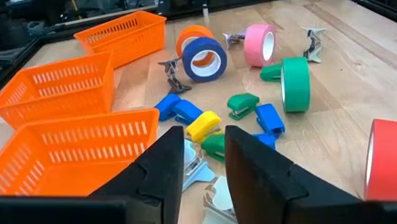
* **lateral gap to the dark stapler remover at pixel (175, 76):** Left 1.1 centimeters.
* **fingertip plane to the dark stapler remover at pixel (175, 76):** 36.1 centimeters.
